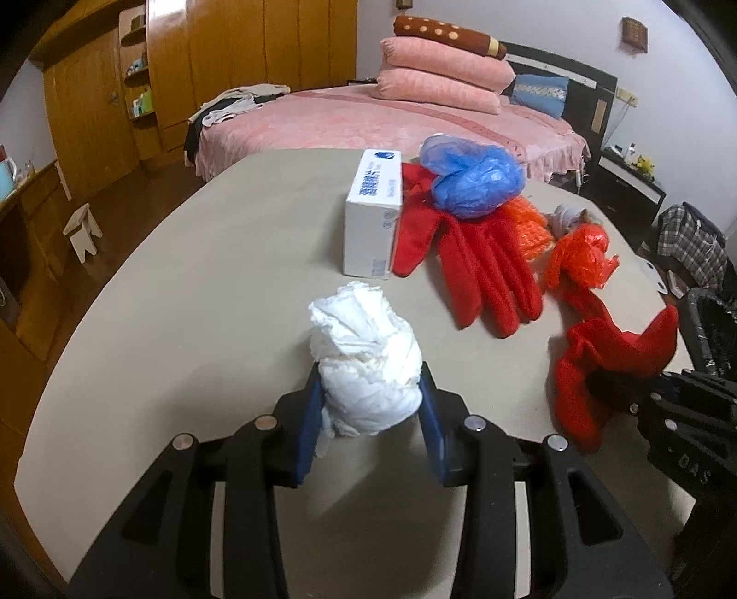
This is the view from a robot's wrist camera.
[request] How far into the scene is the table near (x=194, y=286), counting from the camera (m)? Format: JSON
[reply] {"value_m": 0.181}
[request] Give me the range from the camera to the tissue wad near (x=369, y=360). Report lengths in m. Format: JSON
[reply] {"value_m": 0.097}
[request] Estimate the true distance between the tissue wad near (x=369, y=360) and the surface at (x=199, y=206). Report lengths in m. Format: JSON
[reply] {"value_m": 0.286}
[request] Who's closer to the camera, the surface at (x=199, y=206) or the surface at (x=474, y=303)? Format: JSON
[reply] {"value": "surface at (x=474, y=303)"}
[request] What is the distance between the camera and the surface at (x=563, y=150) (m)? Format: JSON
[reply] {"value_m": 0.988}
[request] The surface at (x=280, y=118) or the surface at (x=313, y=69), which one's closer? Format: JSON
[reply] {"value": "surface at (x=280, y=118)"}
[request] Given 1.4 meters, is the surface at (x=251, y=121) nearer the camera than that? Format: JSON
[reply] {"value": true}
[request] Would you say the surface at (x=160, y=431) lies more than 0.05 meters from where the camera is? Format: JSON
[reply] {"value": true}
